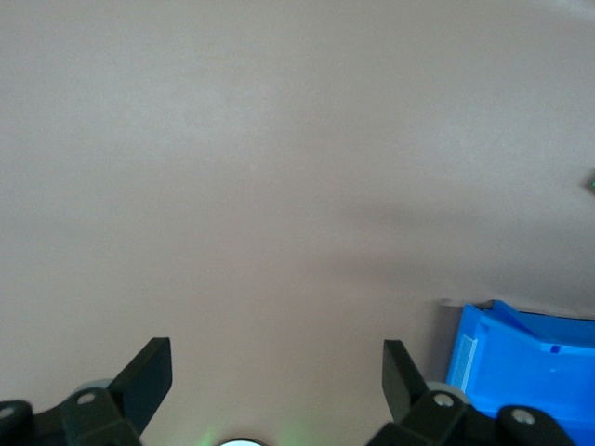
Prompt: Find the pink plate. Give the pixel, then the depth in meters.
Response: I don't see a pink plate.

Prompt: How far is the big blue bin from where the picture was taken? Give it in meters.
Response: 0.652 m

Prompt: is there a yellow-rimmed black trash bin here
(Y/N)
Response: N

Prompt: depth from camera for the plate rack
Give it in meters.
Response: The camera can't see the plate rack from here.

